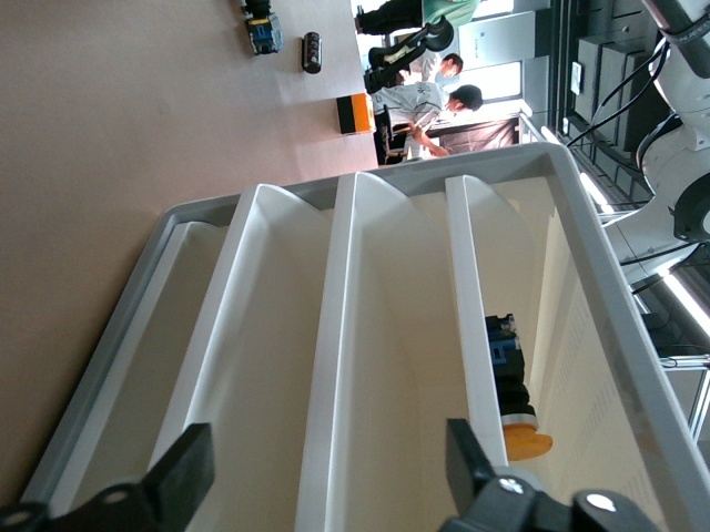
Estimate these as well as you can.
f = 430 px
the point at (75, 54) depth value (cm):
26.1
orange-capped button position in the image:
(516, 411)
